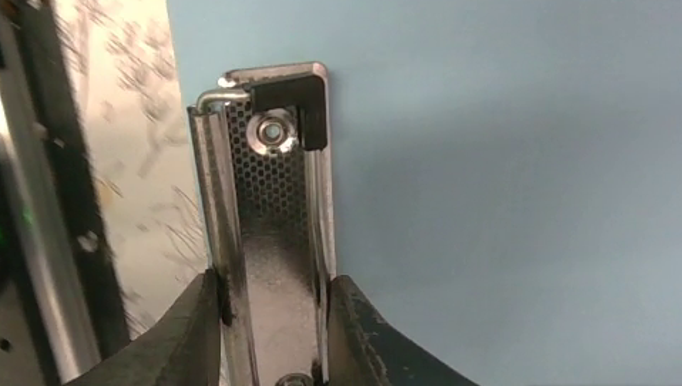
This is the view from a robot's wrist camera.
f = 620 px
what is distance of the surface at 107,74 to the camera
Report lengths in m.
about 0.238 m

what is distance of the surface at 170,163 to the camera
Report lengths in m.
about 0.245 m

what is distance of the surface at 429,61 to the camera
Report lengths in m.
about 0.228 m

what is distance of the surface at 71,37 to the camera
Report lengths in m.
about 0.236 m

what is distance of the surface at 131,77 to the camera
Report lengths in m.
about 0.238 m

